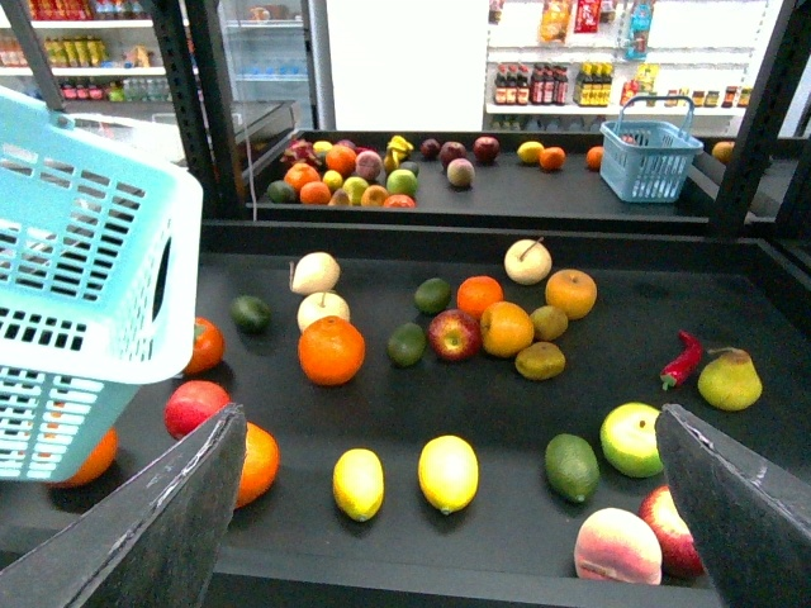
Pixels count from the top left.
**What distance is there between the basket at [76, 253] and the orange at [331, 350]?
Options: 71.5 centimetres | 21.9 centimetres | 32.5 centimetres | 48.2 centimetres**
32.5 centimetres

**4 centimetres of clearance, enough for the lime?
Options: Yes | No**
No

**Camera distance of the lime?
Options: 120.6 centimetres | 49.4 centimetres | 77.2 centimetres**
77.2 centimetres

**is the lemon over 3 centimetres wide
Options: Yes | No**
Yes

